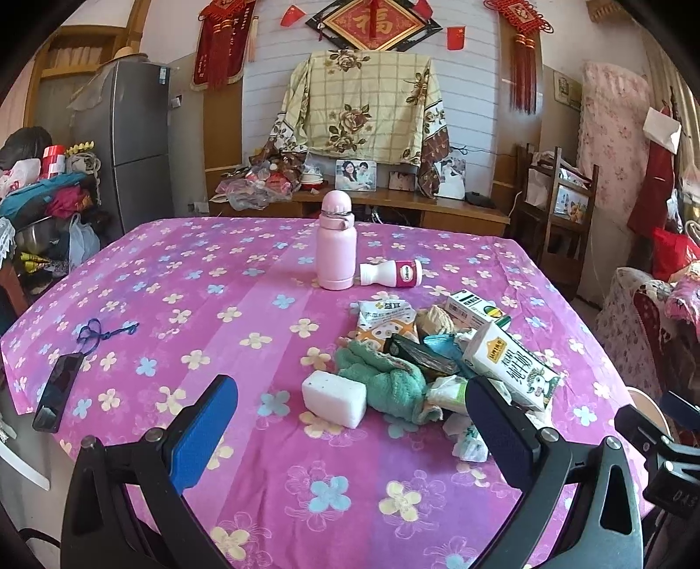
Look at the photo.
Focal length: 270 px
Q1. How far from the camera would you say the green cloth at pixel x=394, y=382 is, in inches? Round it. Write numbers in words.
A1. ten inches

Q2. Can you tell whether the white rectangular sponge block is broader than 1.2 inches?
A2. yep

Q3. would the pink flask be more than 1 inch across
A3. yep

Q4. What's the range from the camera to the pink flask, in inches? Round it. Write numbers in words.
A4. seventeen inches

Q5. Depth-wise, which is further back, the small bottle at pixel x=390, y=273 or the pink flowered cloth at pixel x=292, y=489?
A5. the small bottle

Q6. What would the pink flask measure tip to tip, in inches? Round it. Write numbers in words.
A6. seven inches

